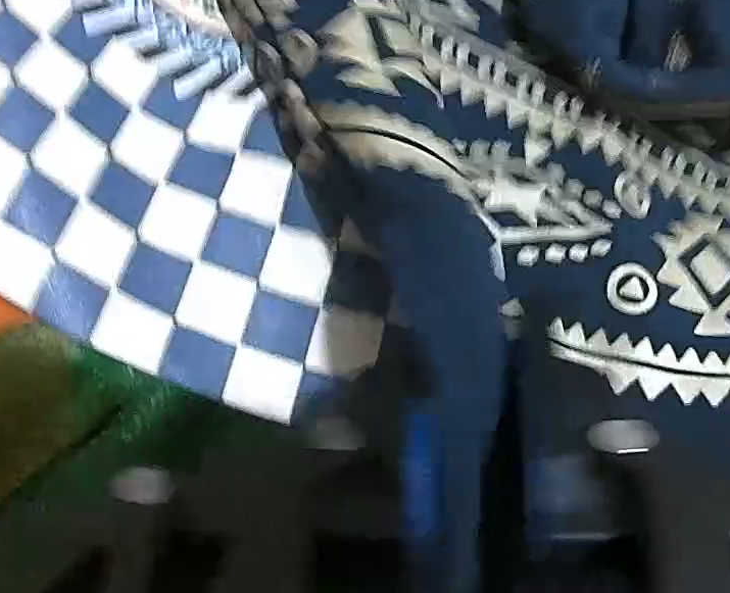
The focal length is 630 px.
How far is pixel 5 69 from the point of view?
5.02 inches

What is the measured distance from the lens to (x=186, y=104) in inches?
5.88

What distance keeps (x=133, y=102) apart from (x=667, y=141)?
152mm

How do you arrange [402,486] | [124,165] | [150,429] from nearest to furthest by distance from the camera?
[402,486] < [150,429] < [124,165]

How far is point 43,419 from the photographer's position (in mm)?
112

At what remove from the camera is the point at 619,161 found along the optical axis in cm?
16.2

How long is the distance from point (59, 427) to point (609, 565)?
0.099 metres

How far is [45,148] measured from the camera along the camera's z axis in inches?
5.14

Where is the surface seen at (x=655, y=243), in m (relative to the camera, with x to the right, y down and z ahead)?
(0.076, -0.012, 0.153)

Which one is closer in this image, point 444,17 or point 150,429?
point 150,429

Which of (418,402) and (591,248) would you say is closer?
(418,402)

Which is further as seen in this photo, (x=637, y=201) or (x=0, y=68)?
(x=637, y=201)

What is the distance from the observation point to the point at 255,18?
6.06 inches

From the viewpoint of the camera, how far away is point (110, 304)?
5.00 inches

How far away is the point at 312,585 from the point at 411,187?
8.6cm

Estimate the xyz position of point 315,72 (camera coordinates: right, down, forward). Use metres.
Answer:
(-0.013, -0.052, 0.142)

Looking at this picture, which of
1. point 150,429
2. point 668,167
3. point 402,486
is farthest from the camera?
point 668,167

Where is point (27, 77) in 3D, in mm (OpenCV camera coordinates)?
(-85, -47, 130)

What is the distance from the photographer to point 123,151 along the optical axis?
0.140 m

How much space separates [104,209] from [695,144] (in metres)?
0.168

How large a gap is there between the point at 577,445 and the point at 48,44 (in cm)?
14.6

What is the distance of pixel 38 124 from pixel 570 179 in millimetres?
136

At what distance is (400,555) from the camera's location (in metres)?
0.073
